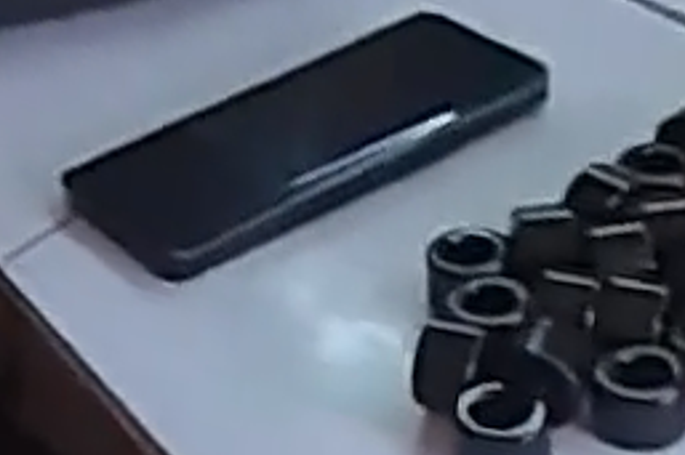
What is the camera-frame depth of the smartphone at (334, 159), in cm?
59.5
